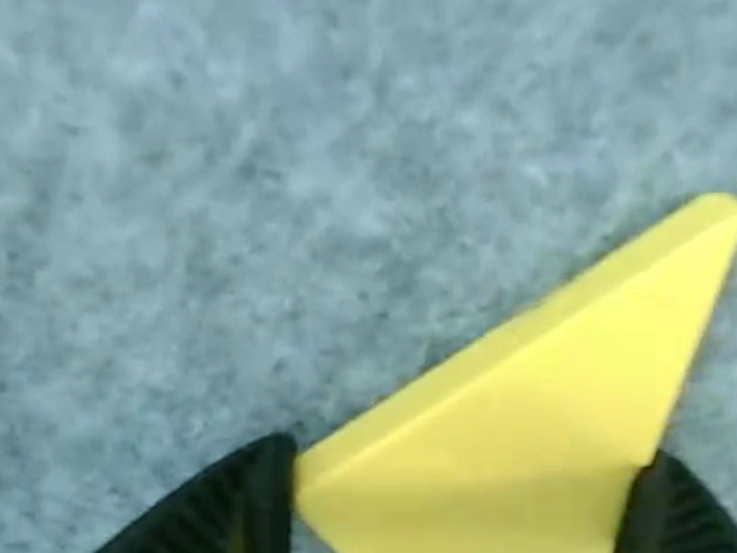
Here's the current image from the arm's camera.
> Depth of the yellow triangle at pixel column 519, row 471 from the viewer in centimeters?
11.0 cm
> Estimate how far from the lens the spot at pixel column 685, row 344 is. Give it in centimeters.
10.2 cm
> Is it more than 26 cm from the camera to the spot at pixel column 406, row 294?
No
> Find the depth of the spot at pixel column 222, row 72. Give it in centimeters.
9.3 cm
